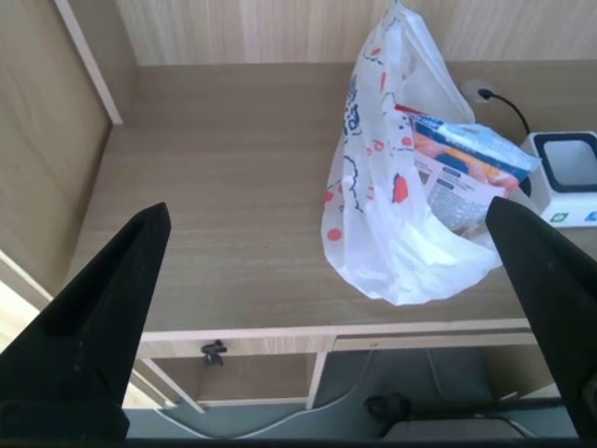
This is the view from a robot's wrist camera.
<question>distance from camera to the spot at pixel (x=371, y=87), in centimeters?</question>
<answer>Approximately 49.8 cm.</answer>
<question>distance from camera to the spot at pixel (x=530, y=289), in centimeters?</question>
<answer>Approximately 10.7 cm.</answer>
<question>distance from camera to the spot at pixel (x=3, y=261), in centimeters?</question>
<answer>Approximately 41.3 cm.</answer>
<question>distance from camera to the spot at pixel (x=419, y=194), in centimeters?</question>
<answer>Approximately 39.4 cm.</answer>
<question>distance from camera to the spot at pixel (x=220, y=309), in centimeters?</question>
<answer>Approximately 45.8 cm.</answer>
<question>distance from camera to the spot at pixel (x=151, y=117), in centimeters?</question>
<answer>Approximately 63.0 cm.</answer>
